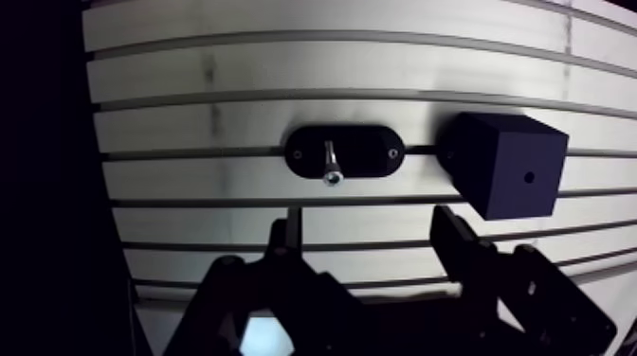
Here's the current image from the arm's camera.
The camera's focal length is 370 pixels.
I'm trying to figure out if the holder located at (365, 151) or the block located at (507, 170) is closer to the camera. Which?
the block
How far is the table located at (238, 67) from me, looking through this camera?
around 29.0cm
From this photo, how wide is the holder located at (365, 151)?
around 4.5cm
